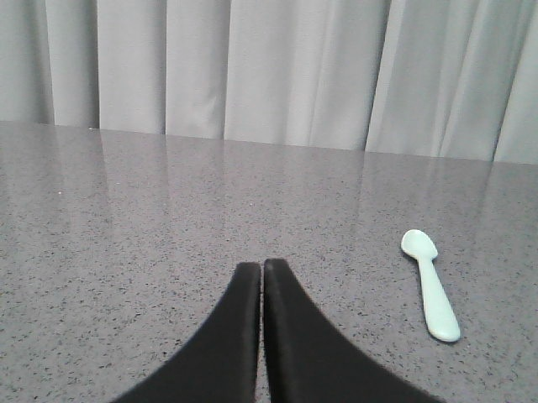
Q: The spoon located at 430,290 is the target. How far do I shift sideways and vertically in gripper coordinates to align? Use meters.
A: right: 0.142 meters / down: 0.132 meters
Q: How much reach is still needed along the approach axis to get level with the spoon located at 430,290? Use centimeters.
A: 18.0 centimeters
